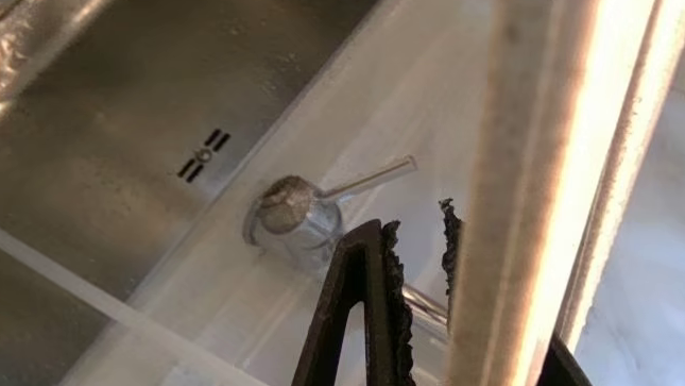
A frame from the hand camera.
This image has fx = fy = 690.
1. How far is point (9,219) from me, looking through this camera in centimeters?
Point (9,219) has a depth from the camera of 51.5 cm.
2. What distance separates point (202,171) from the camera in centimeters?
From the lens, point (202,171) is about 52.5 cm away.
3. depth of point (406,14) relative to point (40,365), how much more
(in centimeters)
Behind point (40,365), at a greater camera distance, sits point (406,14), by 14.6 cm.
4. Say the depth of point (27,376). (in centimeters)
Point (27,376) sits 45.7 cm from the camera.
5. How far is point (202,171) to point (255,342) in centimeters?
The Euclidean distance from point (202,171) to point (255,342) measures 14.1 cm.
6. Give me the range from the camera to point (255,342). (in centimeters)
The range from the camera to point (255,342) is 53.8 cm.
